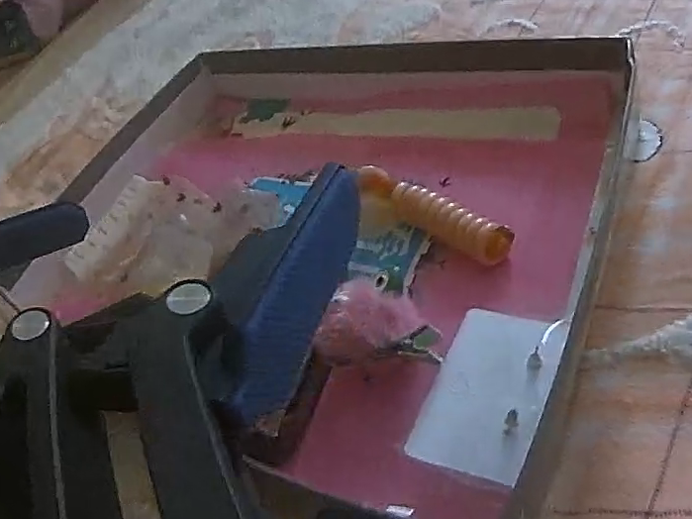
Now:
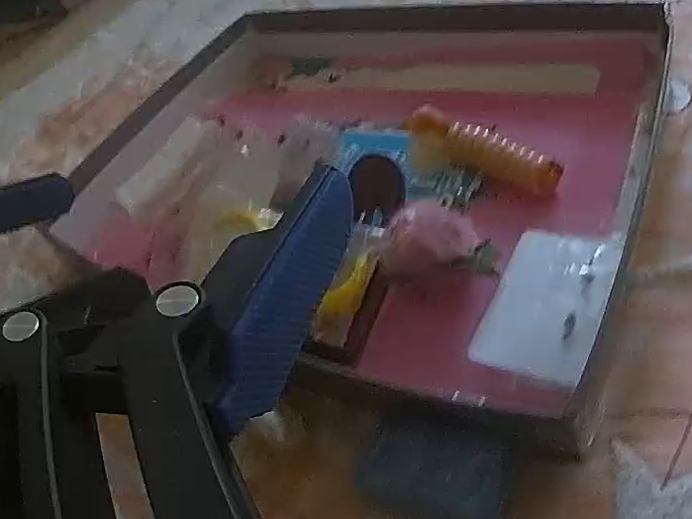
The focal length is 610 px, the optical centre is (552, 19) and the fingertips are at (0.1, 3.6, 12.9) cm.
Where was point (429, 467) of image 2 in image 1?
out of view
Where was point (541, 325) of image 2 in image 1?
[481, 420]
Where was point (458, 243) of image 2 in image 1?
[393, 329]
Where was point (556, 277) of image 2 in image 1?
[500, 365]
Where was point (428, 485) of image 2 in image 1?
out of view
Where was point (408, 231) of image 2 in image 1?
[340, 316]
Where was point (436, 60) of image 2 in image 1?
[391, 102]
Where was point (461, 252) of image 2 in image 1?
[397, 339]
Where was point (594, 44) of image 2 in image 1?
[555, 84]
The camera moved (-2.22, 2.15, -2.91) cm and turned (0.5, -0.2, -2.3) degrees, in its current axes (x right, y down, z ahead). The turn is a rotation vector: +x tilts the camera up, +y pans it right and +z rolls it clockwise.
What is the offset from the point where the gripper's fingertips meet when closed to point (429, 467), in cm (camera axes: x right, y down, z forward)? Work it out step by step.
In image 1: out of view, so can't triangulate
Depth ~ 13.5 cm
Right of the camera ~ -3.5 cm
Down from the camera ~ 12.7 cm
From the fingertips = (right, down, depth) - fingertips = (-3.5, 12.7, 13.5) - (0.1, 3.6, 12.9) = (-3.6, 9.1, 0.6) cm
Is that point where the fingertips would close? no
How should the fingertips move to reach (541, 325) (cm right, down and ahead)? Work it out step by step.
In image 1: (481, 420)
Lens distortion: too large to triangulate
Depth ~ 18.4 cm
Right of the camera ~ -0.4 cm
Down from the camera ~ 10.1 cm
From the fingertips = (right, down, depth) - fingertips = (-0.4, 10.1, 18.4) - (0.1, 3.6, 12.9) = (-0.5, 6.5, 5.5) cm
Is that point where the fingertips would close? no
